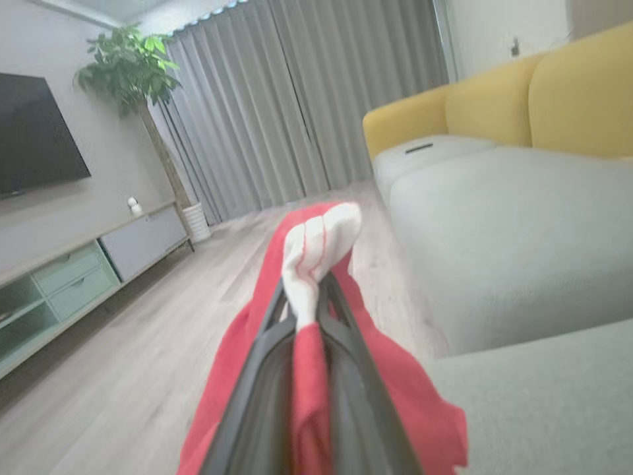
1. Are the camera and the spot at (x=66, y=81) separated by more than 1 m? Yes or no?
Yes
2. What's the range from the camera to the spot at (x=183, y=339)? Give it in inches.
54.7
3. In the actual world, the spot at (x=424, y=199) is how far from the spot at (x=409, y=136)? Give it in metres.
1.780
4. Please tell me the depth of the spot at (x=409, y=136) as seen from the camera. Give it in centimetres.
262.2
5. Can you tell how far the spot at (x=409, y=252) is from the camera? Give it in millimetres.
1060
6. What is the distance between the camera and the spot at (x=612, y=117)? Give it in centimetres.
91.2
